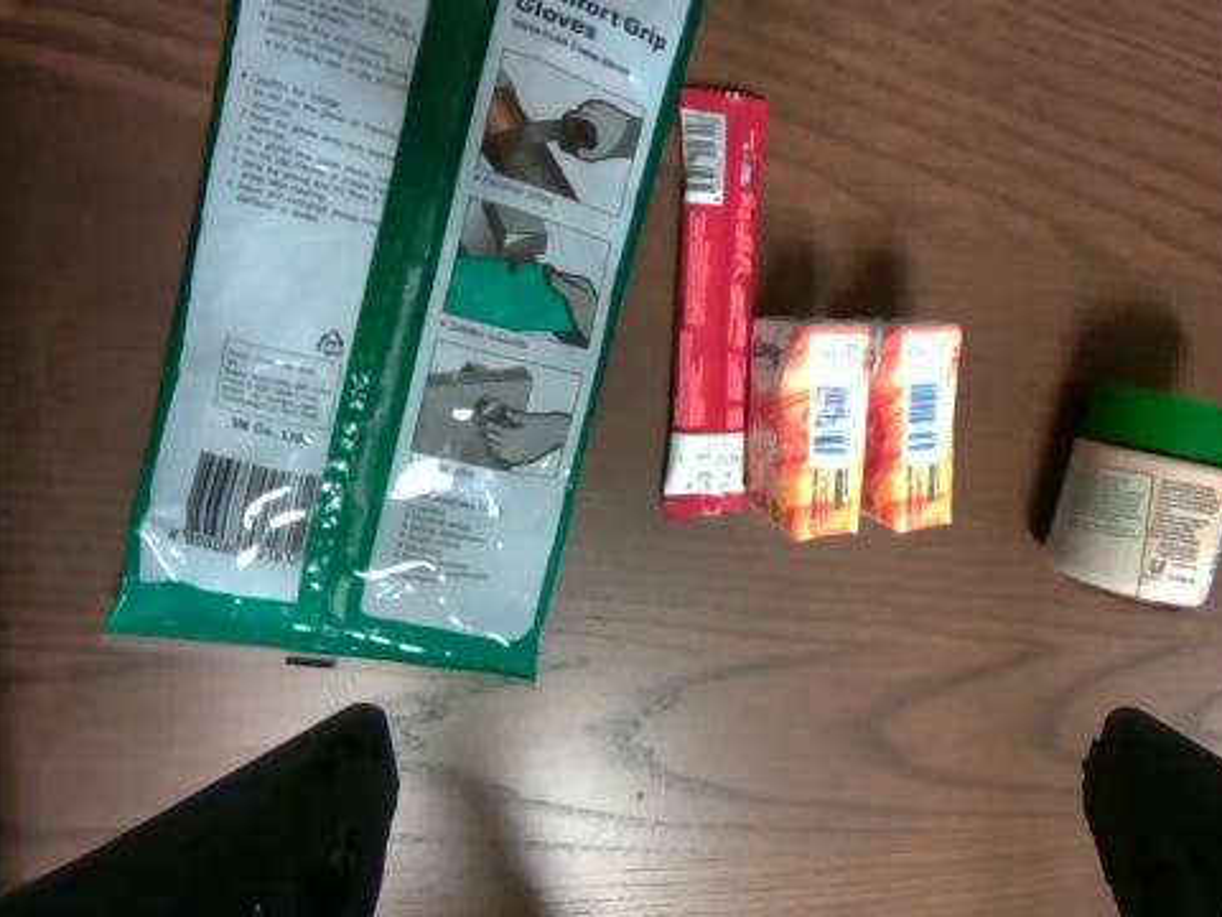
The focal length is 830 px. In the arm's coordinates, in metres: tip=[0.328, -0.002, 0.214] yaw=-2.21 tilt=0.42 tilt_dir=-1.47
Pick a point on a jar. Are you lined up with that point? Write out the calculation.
Jar: at (1162, 459)
Spot straight below the gripper: (544, 454)
Error right in the picture ~ 0.232 m
Error up in the picture ~ -0.005 m
Picture right, in the arm's axes = (cos(yaw), sin(yaw)) = (cos(-2.21), sin(-2.21)) = (-0.597, -0.803)
Picture up, in the arm's axes = (-sin(yaw), cos(yaw)) = (0.803, -0.597)
Move = error right * picture right + error up * picture up = 0.232 * (-0.597, -0.803) + (-0.005) * (0.803, -0.597) = (-0.143, -0.183) m
Goal = tip + move = (0.328, -0.002) + (-0.143, -0.183) = (0.185, -0.185) m
Distance to move = sqrt((-0.143)**2 + (-0.183)**2) = 0.232 m
Lined up (within 0.02 m)? 0.232 >= 0.02, so no
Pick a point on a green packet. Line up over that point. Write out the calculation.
Green packet: at (436, 136)
Spot straight below the gripper: (544, 454)
Error right in the picture ~ -0.030 m
Error up in the picture ~ 0.105 m
Picture right, in the arm's axes = (cos(yaw), sin(yaw)) = (cos(-2.21), sin(-2.21)) = (-0.597, -0.803)
Picture up, in the arm's axes = (-sin(yaw), cos(yaw)) = (0.803, -0.597)
Move = error right * picture right + error up * picture up = -0.030 * (-0.597, -0.803) + 0.105 * (0.803, -0.597) = (0.102, -0.039) m
Goal = tip + move = (0.328, -0.002) + (0.102, -0.039) = (0.430, -0.041) m
Distance to move = sqrt(0.102**2 + (-0.039)**2) = 0.109 m
Lined up before the move (within 0.02 m)? 0.109 >= 0.02, so no
